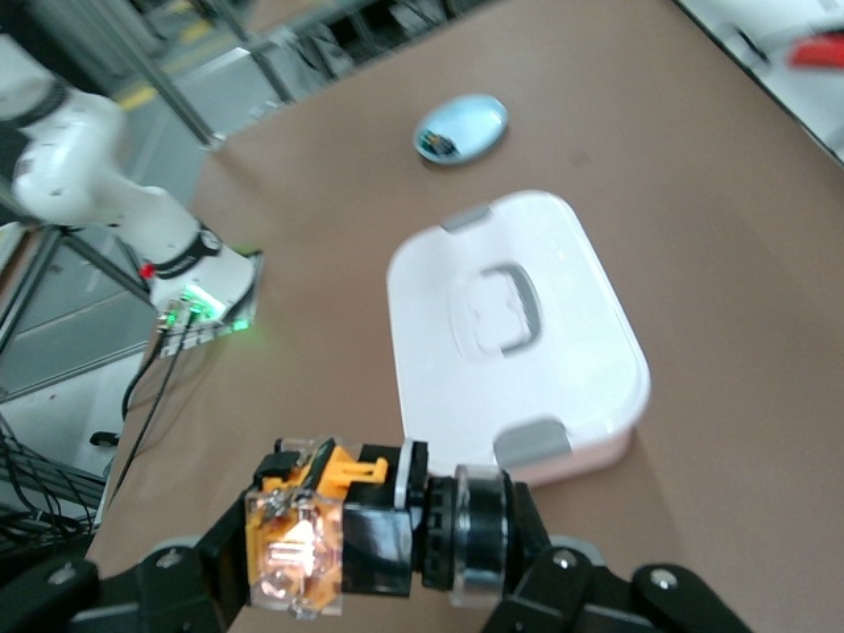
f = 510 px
In the photo, is the white lidded box at 580,284 further right or further left than the switch?
=> right
Is the white lidded box at 580,284 too wide to fit in the gripper, which opens to 60cm? Return a boolean.
=> false
To get to the white lidded box at 580,284, what vertical direction in the photo does the switch need to move in?
=> up
Judging by depth from the camera, is the switch farther or closer than the white lidded box at 580,284?
=> closer
